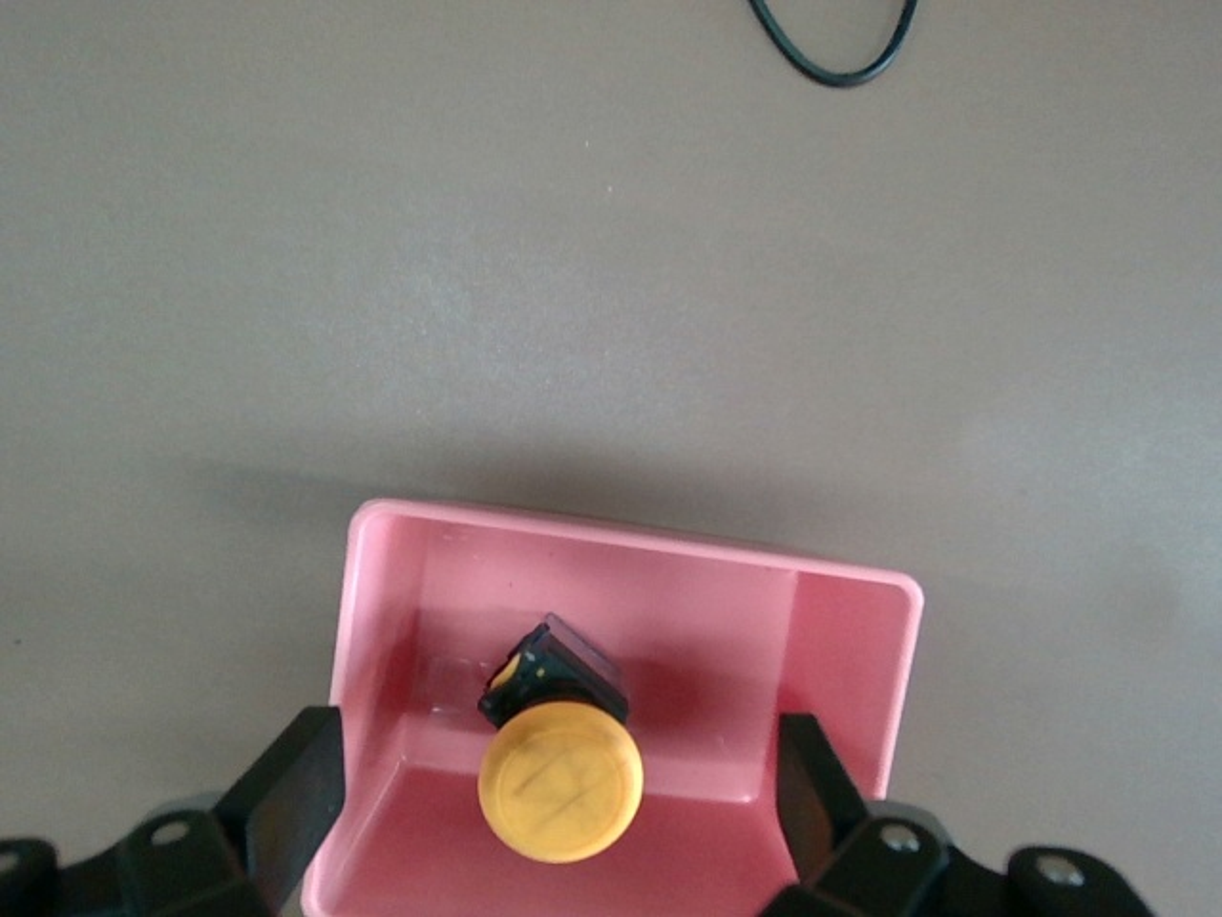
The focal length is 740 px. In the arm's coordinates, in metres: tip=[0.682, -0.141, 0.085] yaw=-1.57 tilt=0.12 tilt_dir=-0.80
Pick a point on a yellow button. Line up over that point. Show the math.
Yellow button: at (562, 774)
Going straight down, the gripper lands at: (565, 706)
Gap right in the image ≈ -0.001 m
Gap up in the image ≈ -0.014 m
Image right, in the arm's axes = (cos(yaw), sin(yaw)) = (cos(-1.57), sin(-1.57)) = (0.001, -1.000)
Image up, in the arm's axes = (-sin(yaw), cos(yaw)) = (1.000, 0.001)
Move = gap right · image right + gap up · image up = -0.001 · (0.001, -1.000) + (-0.014) · (1.000, 0.001) = (-0.014, 0.001) m
Target = tip + move = (0.682, -0.141) + (-0.014, 0.001) = (0.668, -0.140) m
Distance to move = √((-0.014)² + 0.001²) = 0.014 m
Lined up before the move (within 0.02 m)? 0.014 < 0.02, so yes
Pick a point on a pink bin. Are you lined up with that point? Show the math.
Pink bin: at (728, 639)
Going straight down, the gripper lands at: (565, 706)
Gap right in the image ≈ 0.058 m
Gap up in the image ≈ -0.005 m, after correcting for the viewing angle (in raw pixels, the point is above the landing spot)
Image right, in the arm's axes = (cos(yaw), sin(yaw)) = (cos(-1.57), sin(-1.57)) = (0.001, -1.000)
Image up, in the arm's axes = (-sin(yaw), cos(yaw)) = (1.000, 0.001)
Move = gap right · image right + gap up · image up = 0.058 · (0.001, -1.000) + (-0.005) · (1.000, 0.001) = (-0.005, -0.058) m
Target = tip + move = (0.682, -0.141) + (-0.005, -0.058) = (0.677, -0.199) m
Distance to move = √((-0.005)² + (-0.058)²) = 0.058 m
Lined up (within 0.02 m)? 0.058 ≥ 0.02, so no
